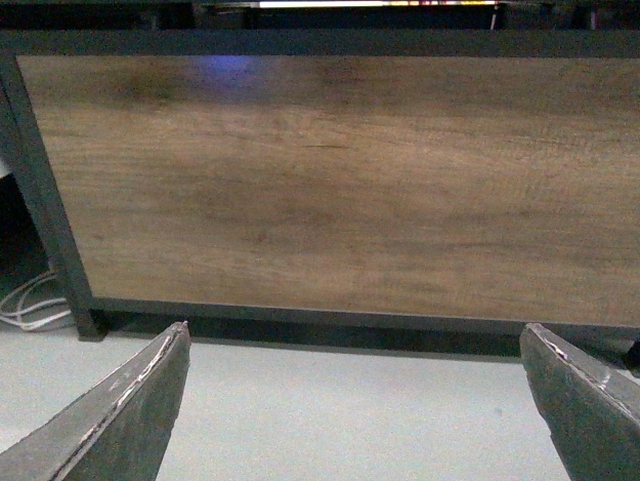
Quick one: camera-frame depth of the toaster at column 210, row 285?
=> I can't answer that: there isn't a toaster in the photo.
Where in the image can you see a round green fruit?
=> I can't tell, because I don't see any round green fruit.
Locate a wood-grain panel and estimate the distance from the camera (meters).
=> column 329, row 181, 0.561 meters
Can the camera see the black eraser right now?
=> no
